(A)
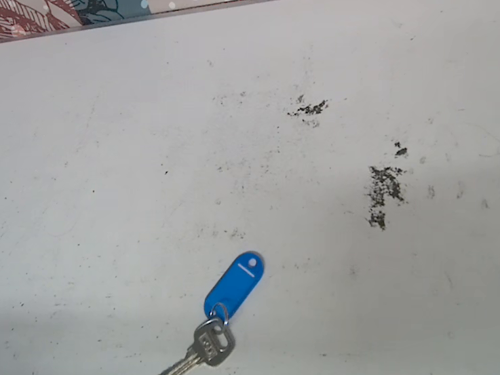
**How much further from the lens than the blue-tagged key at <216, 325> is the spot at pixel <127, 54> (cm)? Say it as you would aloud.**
Sixteen centimetres

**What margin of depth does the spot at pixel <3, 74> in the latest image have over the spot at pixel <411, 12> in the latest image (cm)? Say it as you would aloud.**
Nine centimetres

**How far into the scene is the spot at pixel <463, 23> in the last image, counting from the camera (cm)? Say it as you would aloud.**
Thirty-eight centimetres

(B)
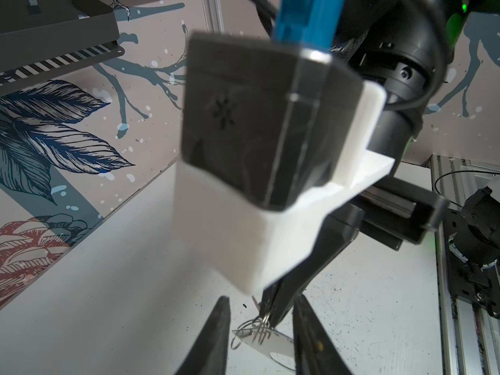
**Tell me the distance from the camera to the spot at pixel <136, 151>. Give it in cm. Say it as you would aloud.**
Sixty-two centimetres

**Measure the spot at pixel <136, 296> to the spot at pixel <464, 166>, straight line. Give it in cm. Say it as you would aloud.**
Eighty-six centimetres

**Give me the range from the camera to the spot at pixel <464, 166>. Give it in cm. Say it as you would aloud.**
Fifty-five centimetres

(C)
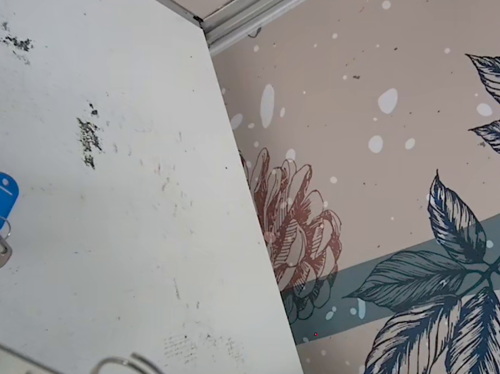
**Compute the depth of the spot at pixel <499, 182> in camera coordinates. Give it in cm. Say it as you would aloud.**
Fifty-seven centimetres

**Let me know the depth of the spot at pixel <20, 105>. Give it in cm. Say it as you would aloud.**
Forty-two centimetres

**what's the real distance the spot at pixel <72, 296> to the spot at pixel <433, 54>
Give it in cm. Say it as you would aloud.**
Fifty-four centimetres

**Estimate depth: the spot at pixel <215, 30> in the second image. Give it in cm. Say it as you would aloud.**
Sixty-nine centimetres

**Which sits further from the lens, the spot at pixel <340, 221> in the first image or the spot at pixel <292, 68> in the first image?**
The spot at pixel <292, 68> in the first image

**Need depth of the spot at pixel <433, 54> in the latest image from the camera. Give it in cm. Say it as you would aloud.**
Sixty-three centimetres

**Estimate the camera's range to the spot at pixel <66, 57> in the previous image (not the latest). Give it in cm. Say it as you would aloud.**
Thirty-two centimetres

